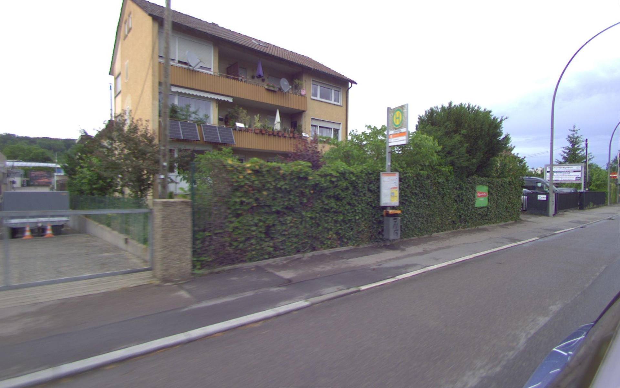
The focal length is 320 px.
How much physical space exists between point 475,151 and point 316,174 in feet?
25.8

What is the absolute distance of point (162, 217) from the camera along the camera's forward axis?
197 inches

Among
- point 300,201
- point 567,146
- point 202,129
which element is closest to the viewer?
point 300,201

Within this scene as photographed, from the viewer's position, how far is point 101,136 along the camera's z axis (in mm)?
12534

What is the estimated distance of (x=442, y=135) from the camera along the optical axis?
11.6 metres

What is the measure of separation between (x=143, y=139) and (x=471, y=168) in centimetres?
1369

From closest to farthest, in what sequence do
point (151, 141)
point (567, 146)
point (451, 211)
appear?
point (451, 211) → point (151, 141) → point (567, 146)

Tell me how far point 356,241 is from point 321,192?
1597mm

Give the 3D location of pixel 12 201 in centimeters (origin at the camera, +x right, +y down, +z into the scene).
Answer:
(-1209, 46, 1322)

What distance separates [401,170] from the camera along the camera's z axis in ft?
29.7

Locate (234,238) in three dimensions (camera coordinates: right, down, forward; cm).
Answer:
(-129, 84, 582)

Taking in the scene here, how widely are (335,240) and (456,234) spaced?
4.84 m

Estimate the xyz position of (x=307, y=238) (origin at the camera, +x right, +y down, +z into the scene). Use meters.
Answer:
(0.03, 0.99, 6.89)

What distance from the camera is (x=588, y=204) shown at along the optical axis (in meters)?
24.7

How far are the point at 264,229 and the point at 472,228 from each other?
8.60 metres

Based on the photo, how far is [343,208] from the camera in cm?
756

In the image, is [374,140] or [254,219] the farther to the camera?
[374,140]

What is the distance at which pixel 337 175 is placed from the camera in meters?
7.40

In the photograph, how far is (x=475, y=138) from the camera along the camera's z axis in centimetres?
1175

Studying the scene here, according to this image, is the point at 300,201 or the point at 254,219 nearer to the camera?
the point at 254,219

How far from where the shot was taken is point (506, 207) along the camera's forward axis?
1385cm

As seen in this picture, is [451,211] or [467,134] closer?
[451,211]

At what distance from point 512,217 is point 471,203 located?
4106 millimetres
